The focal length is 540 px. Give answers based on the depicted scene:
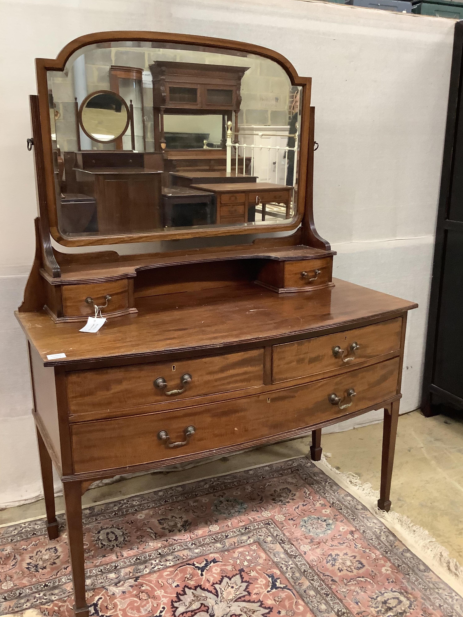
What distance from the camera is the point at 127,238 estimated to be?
178cm

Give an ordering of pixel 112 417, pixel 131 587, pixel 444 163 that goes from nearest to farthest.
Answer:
pixel 112 417
pixel 131 587
pixel 444 163

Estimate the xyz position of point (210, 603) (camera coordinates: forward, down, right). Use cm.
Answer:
(164, 90, -6)

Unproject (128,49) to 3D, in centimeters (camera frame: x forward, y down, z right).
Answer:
(168, -81, -32)

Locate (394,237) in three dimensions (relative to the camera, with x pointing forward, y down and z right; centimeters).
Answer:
(255, -34, 77)

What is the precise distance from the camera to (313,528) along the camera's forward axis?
1.96 meters

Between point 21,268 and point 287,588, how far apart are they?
139 centimetres

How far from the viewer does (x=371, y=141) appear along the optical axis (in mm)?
2353

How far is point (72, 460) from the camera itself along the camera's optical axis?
141 centimetres

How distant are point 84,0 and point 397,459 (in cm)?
216

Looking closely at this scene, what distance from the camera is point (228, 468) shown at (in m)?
2.33

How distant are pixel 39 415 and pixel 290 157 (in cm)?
126

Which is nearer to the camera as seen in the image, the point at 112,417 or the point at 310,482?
the point at 112,417

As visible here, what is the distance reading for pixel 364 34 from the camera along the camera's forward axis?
86.7 inches

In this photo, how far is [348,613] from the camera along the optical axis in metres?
1.61

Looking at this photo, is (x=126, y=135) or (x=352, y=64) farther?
(x=352, y=64)

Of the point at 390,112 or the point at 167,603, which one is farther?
the point at 390,112

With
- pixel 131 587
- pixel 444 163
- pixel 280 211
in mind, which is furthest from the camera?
pixel 444 163

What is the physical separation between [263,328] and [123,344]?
0.40 m

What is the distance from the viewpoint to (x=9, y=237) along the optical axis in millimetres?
1860

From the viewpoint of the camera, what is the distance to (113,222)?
176cm

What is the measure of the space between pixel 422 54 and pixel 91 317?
1842 mm

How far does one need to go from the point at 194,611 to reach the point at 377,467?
3.48ft
